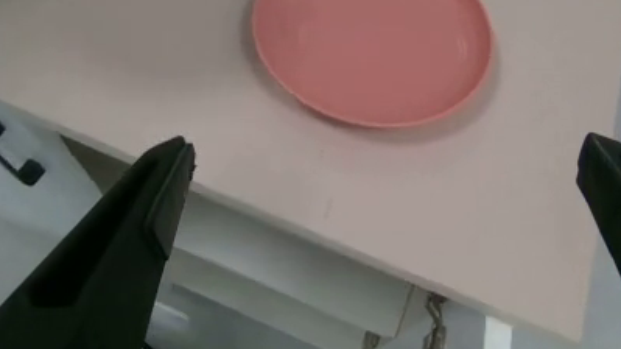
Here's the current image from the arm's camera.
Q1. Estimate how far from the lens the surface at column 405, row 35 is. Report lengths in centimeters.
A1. approximately 36.5 cm

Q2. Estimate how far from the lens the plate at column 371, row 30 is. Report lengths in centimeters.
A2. approximately 36.6 cm

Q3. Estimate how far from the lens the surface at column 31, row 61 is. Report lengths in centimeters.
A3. approximately 34.4 cm

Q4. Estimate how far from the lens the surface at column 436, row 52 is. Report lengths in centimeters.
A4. approximately 35.7 cm

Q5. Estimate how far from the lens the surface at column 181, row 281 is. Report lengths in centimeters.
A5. approximately 93.9 cm

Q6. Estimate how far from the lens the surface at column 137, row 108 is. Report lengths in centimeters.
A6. approximately 33.2 cm

